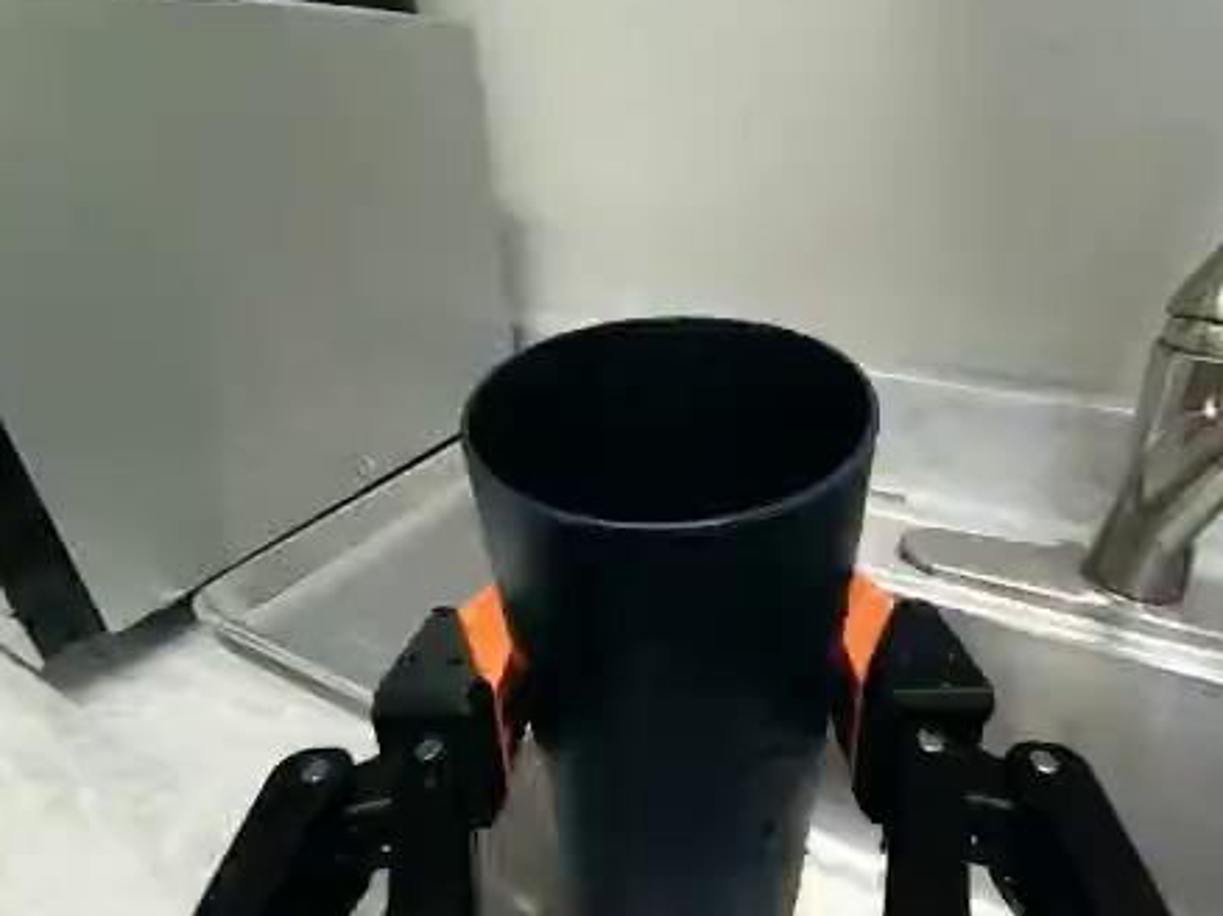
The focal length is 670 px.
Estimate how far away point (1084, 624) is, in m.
0.38
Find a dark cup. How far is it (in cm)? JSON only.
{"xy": [668, 470], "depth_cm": 17.7}
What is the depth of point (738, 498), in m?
0.17
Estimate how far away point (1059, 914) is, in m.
0.10
